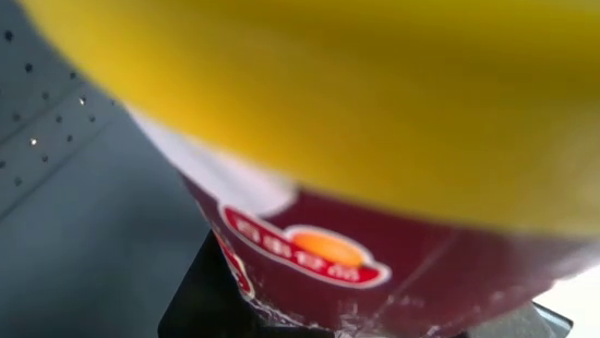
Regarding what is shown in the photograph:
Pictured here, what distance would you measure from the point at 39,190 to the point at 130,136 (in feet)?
0.269

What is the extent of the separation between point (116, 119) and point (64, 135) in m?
0.052

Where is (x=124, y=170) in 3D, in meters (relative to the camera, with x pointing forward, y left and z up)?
(0.304, 0.148, -0.002)

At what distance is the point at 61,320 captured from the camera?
0.757 ft

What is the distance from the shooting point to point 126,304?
0.244m

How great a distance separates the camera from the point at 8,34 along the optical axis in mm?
211

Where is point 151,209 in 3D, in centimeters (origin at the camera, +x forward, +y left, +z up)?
(29.0, 12.1, -3.3)

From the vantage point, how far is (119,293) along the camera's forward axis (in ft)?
0.813

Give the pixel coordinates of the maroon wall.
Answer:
(393,272)

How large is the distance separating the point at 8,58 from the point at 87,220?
12.2 cm

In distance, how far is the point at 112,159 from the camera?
1.007 ft

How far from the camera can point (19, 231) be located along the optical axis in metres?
0.257

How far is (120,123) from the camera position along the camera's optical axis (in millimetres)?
326

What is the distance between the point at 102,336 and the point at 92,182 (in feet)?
0.402

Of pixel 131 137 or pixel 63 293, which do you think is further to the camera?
pixel 131 137

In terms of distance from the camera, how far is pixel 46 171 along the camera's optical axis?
27.6 centimetres
